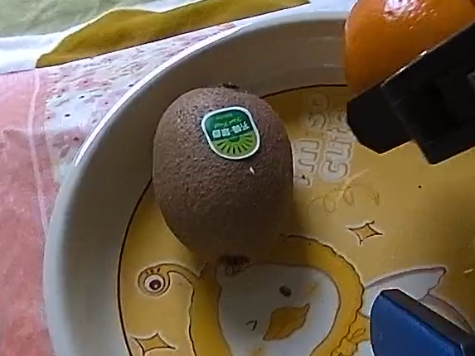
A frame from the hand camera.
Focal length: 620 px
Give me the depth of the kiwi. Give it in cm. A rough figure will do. 20
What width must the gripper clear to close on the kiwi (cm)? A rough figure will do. 5
